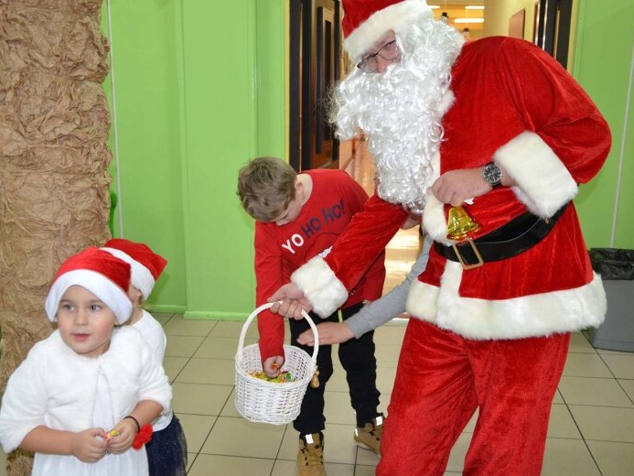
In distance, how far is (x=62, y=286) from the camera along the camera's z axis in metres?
1.53

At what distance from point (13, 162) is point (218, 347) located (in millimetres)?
2218

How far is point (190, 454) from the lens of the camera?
276 centimetres

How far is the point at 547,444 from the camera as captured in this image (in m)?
2.80

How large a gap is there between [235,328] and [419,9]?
2874mm

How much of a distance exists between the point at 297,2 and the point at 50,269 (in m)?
2.60

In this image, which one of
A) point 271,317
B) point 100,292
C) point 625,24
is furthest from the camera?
point 625,24

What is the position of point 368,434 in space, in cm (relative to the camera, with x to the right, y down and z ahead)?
(22, 83, 274)

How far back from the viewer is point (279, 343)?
2269mm

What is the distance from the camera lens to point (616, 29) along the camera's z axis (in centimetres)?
376

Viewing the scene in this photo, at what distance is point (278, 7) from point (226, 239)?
1472mm

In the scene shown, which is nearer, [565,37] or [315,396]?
[315,396]

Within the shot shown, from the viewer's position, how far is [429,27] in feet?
5.46

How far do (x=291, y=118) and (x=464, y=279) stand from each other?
8.68 feet

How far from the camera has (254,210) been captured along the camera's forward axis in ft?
7.23

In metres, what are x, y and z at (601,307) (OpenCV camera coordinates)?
(0.73, 0.18, 1.65)

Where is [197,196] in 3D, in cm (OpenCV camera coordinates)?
(-77, -27, 418)

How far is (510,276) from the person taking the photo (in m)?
1.60

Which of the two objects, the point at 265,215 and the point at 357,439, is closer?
the point at 265,215

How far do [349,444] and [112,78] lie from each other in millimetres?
2783

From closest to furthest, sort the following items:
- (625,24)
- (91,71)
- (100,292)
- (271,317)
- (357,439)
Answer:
(100,292), (91,71), (271,317), (357,439), (625,24)

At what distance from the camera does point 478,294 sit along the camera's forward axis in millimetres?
1631
